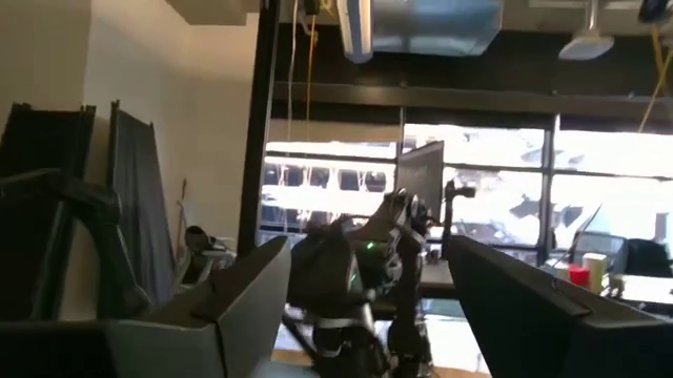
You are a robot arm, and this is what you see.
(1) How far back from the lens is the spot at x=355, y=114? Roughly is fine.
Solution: Around 4.0 metres
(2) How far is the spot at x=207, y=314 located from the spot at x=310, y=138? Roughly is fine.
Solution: Around 4.1 metres
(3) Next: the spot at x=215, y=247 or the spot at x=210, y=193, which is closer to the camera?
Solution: The spot at x=215, y=247
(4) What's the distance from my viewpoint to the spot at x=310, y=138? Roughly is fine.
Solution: Around 4.0 metres
